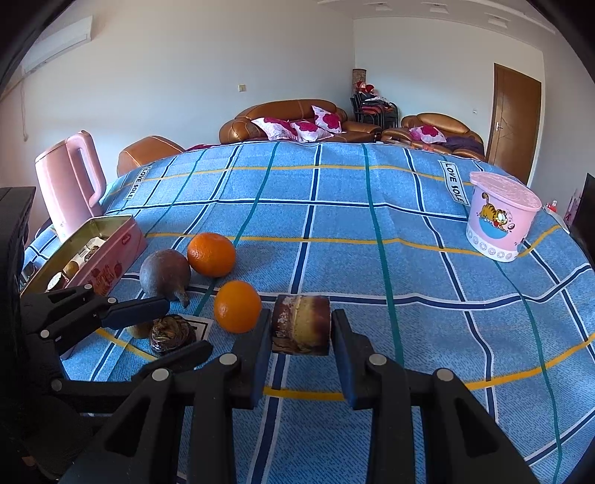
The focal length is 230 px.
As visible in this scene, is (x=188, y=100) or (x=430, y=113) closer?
(x=188, y=100)

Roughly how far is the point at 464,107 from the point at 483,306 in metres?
4.041

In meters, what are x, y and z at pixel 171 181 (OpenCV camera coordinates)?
(-0.244, -0.141, 0.367)

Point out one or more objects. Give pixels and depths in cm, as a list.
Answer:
- brown-and-yellow fruit slice [300,328]: 10.2 cm

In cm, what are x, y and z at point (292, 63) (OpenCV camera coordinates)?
(-11.0, -267.8, 234.3)

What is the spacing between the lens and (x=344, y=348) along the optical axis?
8.7cm

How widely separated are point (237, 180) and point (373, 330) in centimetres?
29.8

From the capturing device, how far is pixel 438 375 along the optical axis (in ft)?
0.207

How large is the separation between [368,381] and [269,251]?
0.178 meters

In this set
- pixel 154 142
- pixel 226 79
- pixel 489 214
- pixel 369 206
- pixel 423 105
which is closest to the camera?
pixel 489 214

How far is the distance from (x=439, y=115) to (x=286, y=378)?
3.951m

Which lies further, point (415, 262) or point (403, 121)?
point (403, 121)

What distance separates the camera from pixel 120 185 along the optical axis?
40.6cm

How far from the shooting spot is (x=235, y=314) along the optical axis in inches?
5.77

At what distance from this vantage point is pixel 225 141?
7.057 ft

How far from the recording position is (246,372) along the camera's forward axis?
2.89 inches

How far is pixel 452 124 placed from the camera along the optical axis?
243.0 centimetres

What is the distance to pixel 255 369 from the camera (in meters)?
0.075
